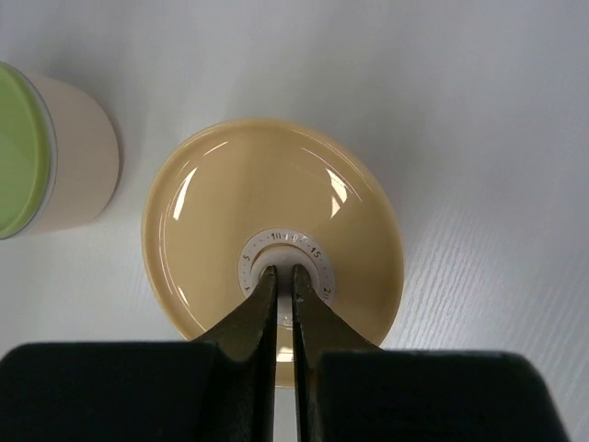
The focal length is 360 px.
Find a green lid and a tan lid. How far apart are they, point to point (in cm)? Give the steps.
Green lid: at (25, 147), depth ≈ 21.1 cm
Tan lid: at (244, 179), depth ≈ 14.7 cm
Gap in the image plane ≈ 14.2 cm
Depth gap = 21.1 - 14.7 = 6.4 cm
Straight-line distance = sqrt(gap in the image plane^2 + depth gap^2) = sqrt(14.2^2 + 6.4^2) = 15.6 cm
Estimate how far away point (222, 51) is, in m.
0.244
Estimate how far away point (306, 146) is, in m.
0.138
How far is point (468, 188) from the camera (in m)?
0.212
